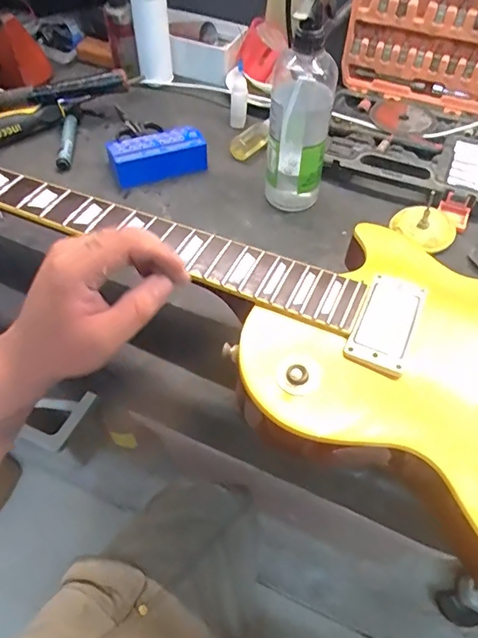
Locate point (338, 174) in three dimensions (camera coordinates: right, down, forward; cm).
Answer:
(12.4, -18.1, 61.7)

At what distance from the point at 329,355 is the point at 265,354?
0.05 meters

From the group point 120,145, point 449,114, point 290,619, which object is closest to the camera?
point 120,145

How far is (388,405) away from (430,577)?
32.11 inches

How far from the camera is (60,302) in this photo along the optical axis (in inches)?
12.97

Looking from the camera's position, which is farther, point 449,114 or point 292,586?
point 292,586

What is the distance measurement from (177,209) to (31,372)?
0.983 ft

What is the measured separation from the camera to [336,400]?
1.174 ft

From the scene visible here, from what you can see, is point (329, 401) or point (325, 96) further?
point (325, 96)

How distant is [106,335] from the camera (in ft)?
1.13

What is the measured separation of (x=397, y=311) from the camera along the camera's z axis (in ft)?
1.30

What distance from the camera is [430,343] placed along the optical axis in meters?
0.38

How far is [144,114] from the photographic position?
0.73m

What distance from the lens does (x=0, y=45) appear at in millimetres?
651

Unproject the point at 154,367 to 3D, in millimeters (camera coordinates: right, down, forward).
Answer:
(-75, 43, 441)

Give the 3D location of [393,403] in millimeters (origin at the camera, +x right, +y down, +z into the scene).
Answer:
(112, 61, 355)

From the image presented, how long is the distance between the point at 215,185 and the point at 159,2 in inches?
11.16

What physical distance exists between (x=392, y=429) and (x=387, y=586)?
0.80 meters

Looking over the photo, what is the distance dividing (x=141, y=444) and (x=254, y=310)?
813 mm

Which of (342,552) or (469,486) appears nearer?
(469,486)

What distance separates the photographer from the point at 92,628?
0.46 metres

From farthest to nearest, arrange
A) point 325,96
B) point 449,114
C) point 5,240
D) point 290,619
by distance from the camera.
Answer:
1. point 290,619
2. point 449,114
3. point 5,240
4. point 325,96

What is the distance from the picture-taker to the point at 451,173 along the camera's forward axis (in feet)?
1.96
